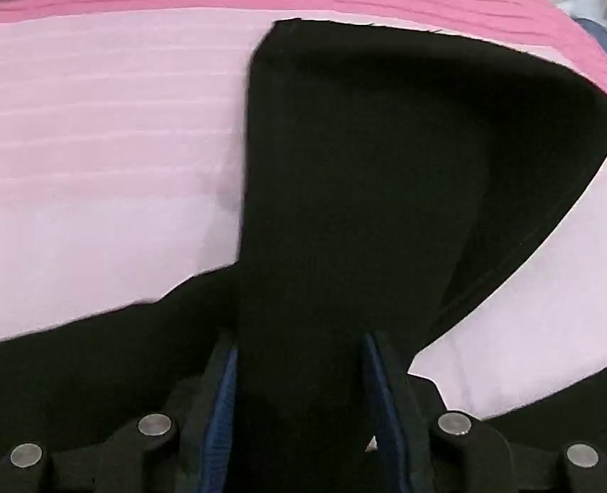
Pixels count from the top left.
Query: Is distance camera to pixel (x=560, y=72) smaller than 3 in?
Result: No
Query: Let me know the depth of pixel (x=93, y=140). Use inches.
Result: 6.7 in
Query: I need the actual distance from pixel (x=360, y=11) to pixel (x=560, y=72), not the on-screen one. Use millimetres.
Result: 139 mm
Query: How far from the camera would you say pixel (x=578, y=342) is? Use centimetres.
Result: 17.7 cm
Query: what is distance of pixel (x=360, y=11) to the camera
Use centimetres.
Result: 25.4 cm
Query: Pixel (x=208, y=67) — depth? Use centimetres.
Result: 20.3 cm
